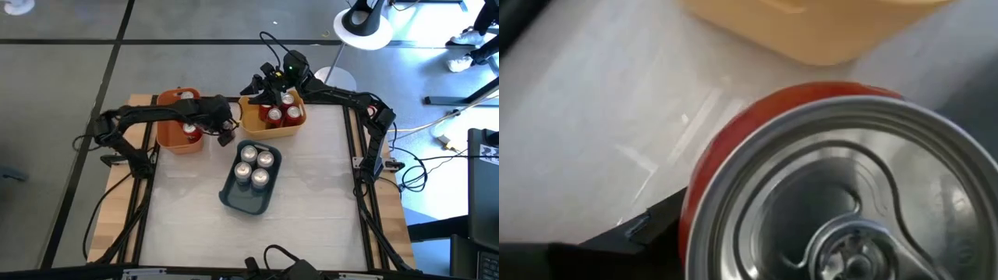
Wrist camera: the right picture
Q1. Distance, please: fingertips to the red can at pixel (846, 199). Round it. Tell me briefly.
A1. The gap is 5 cm.

